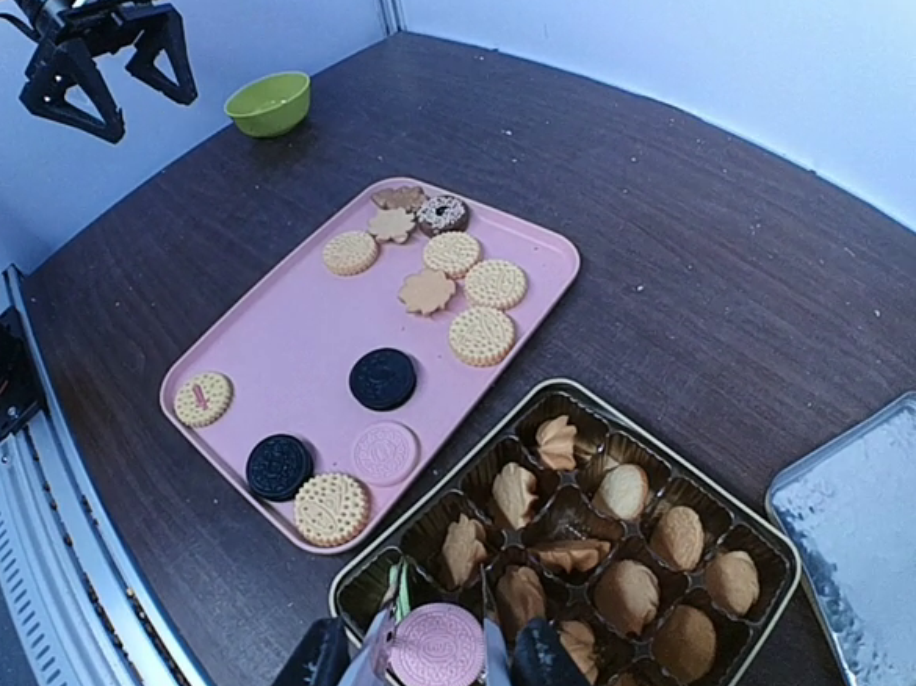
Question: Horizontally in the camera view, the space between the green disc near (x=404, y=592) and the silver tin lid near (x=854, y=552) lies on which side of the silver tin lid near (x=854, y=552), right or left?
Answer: left

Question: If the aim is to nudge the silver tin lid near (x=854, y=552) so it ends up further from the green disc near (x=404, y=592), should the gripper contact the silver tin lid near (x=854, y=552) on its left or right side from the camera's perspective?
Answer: left

